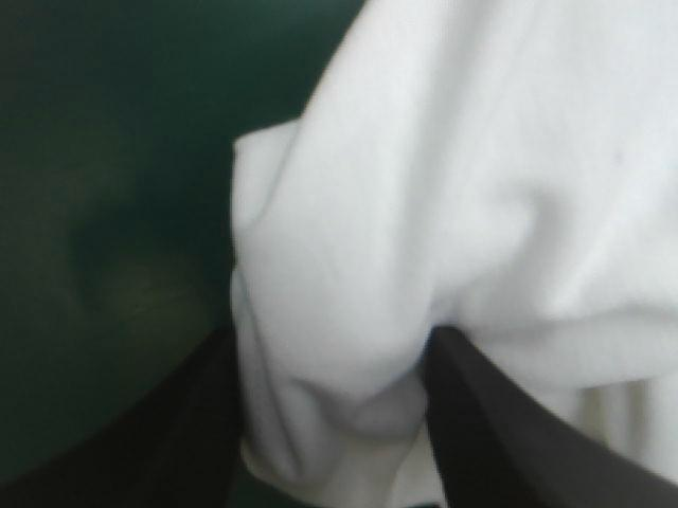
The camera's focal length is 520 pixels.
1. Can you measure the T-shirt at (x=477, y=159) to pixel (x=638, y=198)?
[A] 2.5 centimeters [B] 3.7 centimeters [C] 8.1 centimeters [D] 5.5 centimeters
[B]
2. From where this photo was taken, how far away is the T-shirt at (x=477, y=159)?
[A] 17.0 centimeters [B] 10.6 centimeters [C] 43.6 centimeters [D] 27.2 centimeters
[B]
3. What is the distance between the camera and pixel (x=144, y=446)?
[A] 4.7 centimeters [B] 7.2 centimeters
[B]
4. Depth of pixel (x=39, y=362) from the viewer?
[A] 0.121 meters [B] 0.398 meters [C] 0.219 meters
[A]
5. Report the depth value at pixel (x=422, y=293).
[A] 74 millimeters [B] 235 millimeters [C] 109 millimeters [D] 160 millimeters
[C]
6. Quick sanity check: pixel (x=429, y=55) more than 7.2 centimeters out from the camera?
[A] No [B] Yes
[B]
